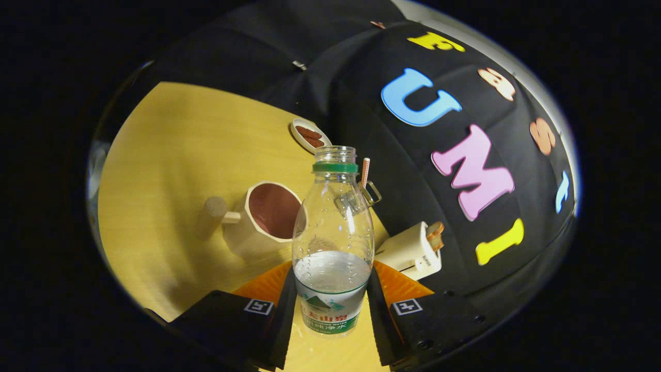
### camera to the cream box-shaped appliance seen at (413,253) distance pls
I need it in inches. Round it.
12 inches

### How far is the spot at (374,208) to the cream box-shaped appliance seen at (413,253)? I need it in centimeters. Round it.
41 centimeters

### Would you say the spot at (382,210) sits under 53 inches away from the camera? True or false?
true

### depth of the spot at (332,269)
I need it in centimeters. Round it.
10 centimeters

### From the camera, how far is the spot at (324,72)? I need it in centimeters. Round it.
72 centimeters

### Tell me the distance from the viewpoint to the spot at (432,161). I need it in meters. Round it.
0.57 meters

